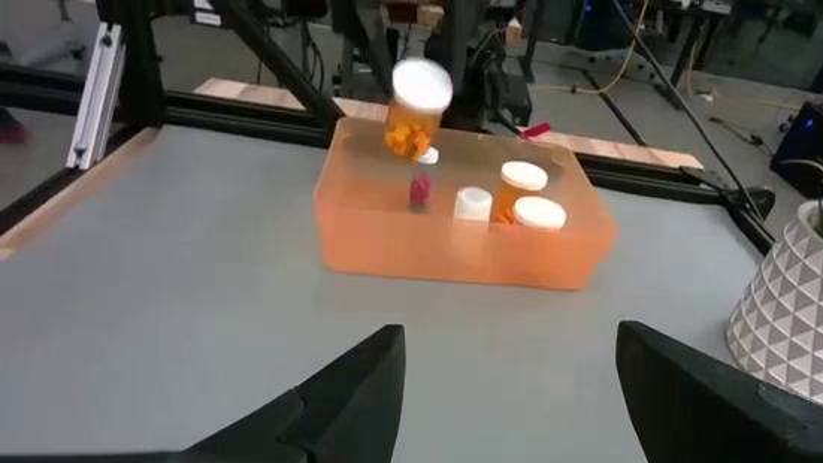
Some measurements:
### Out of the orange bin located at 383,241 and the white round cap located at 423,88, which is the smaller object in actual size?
white round cap

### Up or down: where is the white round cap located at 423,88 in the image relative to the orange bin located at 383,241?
up

